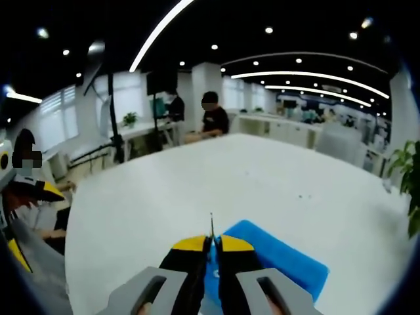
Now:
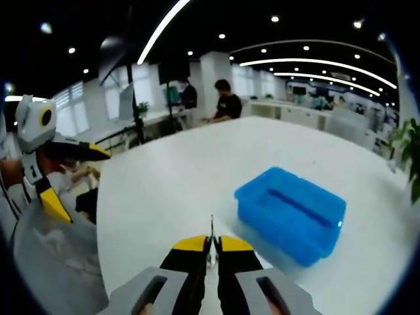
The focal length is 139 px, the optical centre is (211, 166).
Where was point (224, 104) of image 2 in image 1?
[210, 118]
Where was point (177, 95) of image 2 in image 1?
[163, 107]
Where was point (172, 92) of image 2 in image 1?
[158, 104]
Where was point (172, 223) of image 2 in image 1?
[129, 272]
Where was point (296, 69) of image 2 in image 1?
[288, 82]
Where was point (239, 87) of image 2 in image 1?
[229, 100]
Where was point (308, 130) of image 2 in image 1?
[299, 150]
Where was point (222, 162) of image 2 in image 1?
[191, 198]
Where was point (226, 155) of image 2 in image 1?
[198, 187]
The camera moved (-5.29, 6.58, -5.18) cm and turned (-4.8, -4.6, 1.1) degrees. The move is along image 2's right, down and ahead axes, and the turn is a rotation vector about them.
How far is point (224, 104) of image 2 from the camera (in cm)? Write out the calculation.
In image 1: (210, 118)
Lens distortion: too large to triangulate
Depth by eye ~ 182.8 cm
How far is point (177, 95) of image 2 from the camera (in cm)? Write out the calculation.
In image 1: (163, 107)
Lens distortion: too large to triangulate
Depth by eye ~ 151.0 cm
